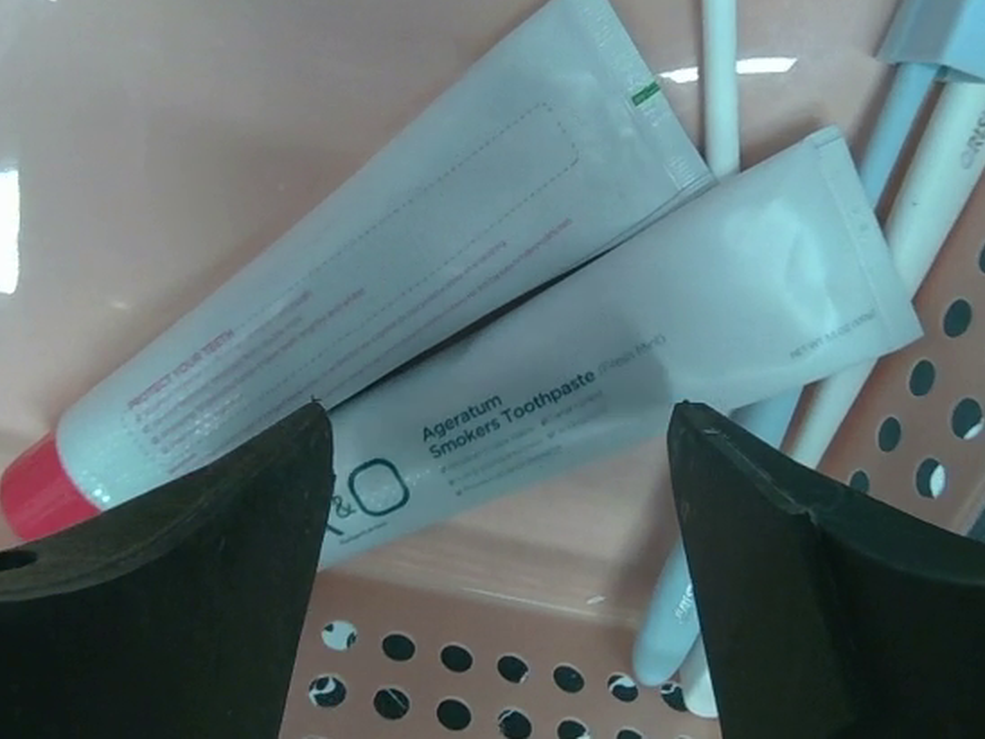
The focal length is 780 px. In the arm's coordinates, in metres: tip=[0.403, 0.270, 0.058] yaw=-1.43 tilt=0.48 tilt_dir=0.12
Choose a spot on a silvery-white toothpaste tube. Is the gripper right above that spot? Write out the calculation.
Silvery-white toothpaste tube: pixel (545, 159)
Where the gripper would land: (471, 383)
Error right in the picture ≈ 0.015 m
Error up in the picture ≈ 0.043 m
Picture right, in the arm's axes = (cos(yaw), sin(yaw)) = (cos(-1.43), sin(-1.43)) = (0.140, -0.990)
Picture up, in the arm's axes = (-sin(yaw), cos(yaw)) = (0.990, 0.140)
Move = error right · picture right + error up · picture up = 0.015 · (0.140, -0.990) + 0.043 · (0.990, 0.140) = (0.045, -0.009) m
New position = tip + move = (0.403, 0.270) + (0.045, -0.009) = (0.448, 0.261) m
Distance to move = √(0.045² + (-0.009)²) = 0.046 m
Lined up (within 0.02 m)? 0.046 ≥ 0.02, so no
